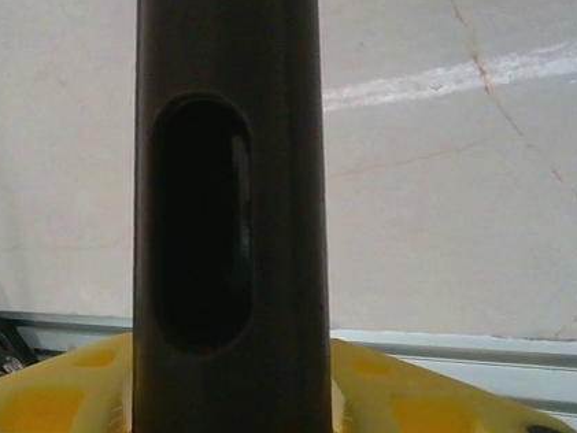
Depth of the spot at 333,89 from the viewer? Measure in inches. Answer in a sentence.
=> The camera is 7.3 inches from the spot at 333,89.
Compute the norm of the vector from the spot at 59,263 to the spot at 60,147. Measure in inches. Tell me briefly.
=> About 3.5 inches.
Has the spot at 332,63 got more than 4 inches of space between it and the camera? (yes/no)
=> Yes
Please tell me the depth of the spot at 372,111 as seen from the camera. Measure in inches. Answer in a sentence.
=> Its depth is about 7.3 inches.
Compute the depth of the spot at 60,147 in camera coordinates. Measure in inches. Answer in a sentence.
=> It's roughly 9.6 inches from the lens.
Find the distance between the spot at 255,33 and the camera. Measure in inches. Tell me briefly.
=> 2.4 inches, roughly.
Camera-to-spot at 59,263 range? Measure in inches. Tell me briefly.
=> Depth: 12.0 inches.
